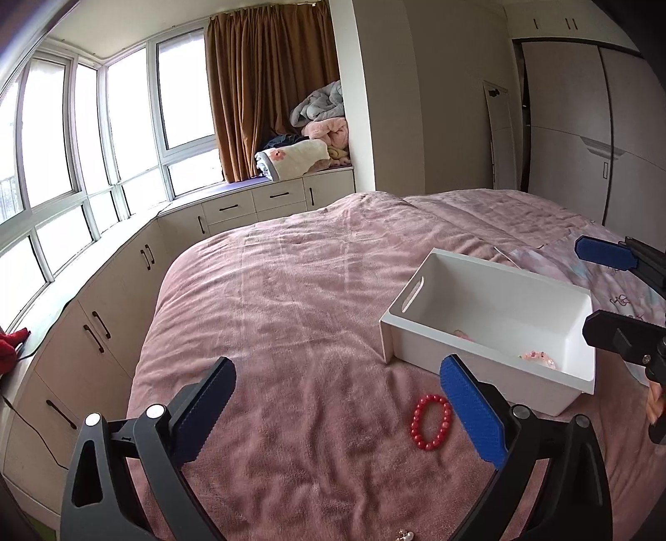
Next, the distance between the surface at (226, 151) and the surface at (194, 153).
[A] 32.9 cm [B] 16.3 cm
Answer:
A
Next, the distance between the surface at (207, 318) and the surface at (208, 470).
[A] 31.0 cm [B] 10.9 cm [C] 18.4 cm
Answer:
A
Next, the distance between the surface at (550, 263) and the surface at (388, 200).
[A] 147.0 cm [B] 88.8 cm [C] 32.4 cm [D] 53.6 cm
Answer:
D
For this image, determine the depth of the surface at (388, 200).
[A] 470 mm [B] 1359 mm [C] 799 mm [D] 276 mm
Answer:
C
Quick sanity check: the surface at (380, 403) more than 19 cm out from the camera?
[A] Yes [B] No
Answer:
A
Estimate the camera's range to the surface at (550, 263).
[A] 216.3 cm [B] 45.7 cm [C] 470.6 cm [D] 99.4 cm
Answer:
B
